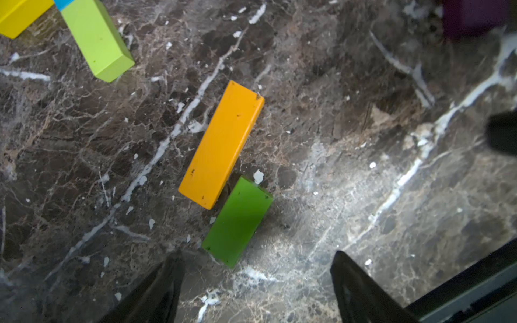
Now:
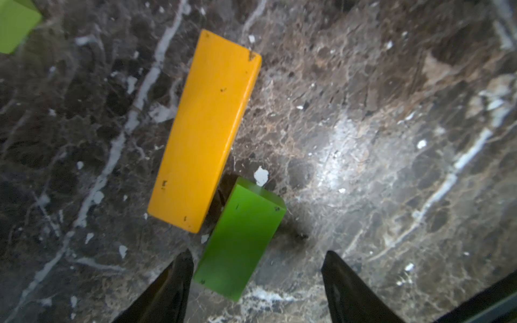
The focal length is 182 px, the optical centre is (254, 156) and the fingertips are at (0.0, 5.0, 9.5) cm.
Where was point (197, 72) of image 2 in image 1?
[223, 104]
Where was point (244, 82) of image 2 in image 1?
[252, 112]
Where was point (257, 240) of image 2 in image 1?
[251, 220]
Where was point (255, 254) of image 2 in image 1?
[248, 230]
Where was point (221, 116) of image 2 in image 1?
[236, 131]
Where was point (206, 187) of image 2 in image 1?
[219, 177]
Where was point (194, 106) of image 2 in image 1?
[219, 124]
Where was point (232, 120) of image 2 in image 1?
[242, 134]
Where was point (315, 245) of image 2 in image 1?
[295, 234]
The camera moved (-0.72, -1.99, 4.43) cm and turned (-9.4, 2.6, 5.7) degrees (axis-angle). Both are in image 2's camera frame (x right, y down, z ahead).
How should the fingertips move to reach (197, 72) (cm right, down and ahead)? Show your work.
Same point in image 1: (223, 104)
Lens distortion: small
With the camera's turn undone = (223, 104) rotated by (9.4, -2.6, -5.7) degrees = (205, 73)
Disparity in x = 205 - 197 = 8 px, too small to triangulate
Depth by eye ~ 8.4 cm
Right of the camera ~ -2.6 cm
Down from the camera ~ -3.6 cm
From the fingertips = (right, down, depth) - fingertips = (-2.6, -3.6, 8.4) - (0.0, 5.0, 9.5) = (-2.6, -8.6, -1.1) cm
Between the fingers? no
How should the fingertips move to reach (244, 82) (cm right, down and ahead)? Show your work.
Same point in image 1: (252, 112)
Lens distortion: small
With the camera's turn undone = (252, 112) rotated by (9.4, -2.6, -5.7) degrees = (237, 80)
Disparity in x = 237 - 244 = -7 px, too small to triangulate
Depth by eye ~ 8.3 cm
Right of the camera ~ -0.4 cm
Down from the camera ~ -3.2 cm
From the fingertips = (right, down, depth) - fingertips = (-0.4, -3.2, 8.3) - (0.0, 5.0, 9.5) = (-0.4, -8.2, -1.2) cm
Between the fingers? no
